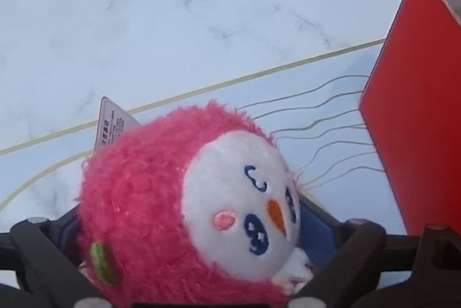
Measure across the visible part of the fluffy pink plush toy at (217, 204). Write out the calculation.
Real size ≈ 7.6 cm
Endpoints: (78, 208), (298, 203)
Size in pixels = sqrt((298 - 78)^2 + (208 - 203)^2) = 220 px
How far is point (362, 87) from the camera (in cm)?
22.6
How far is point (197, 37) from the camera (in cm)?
26.0
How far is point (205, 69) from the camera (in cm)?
24.3
